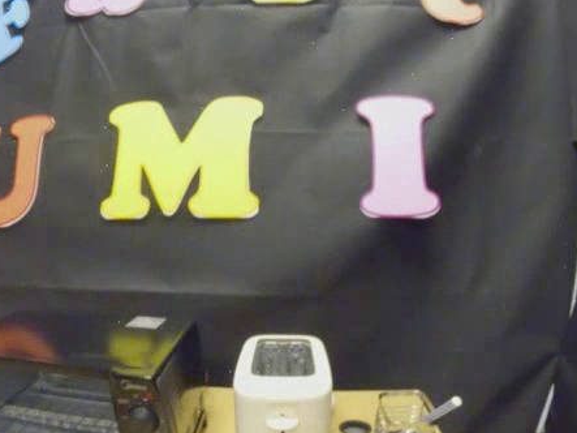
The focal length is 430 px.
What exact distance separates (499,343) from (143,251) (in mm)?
835

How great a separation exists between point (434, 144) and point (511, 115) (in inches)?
8.66

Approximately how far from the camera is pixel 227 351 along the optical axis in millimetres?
872

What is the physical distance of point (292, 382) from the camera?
0.470 metres

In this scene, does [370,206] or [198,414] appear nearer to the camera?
[198,414]

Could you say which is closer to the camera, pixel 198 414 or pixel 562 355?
pixel 198 414

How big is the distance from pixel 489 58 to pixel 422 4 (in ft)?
0.733

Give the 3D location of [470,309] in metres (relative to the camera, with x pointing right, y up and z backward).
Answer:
(0.403, -0.221, -0.843)

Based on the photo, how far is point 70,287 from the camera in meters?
0.876

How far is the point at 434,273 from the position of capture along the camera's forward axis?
0.856 metres

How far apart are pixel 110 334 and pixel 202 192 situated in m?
0.442

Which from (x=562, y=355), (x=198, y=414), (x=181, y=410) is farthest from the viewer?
(x=562, y=355)

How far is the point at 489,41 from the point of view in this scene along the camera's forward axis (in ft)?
2.759

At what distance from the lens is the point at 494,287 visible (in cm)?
83.6

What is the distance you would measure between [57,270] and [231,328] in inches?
17.41

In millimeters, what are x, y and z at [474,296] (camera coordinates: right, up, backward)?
(410, -188, -845)

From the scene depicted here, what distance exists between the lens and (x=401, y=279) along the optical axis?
0.860m

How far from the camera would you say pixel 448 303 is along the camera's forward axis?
33.46 inches

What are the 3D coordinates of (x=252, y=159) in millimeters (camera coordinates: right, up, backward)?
(-78, 140, -897)

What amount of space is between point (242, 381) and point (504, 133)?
2.648ft

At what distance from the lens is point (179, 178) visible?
90.0 cm

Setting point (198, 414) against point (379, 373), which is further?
point (379, 373)

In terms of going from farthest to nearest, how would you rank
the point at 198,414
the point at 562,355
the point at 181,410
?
1. the point at 562,355
2. the point at 198,414
3. the point at 181,410
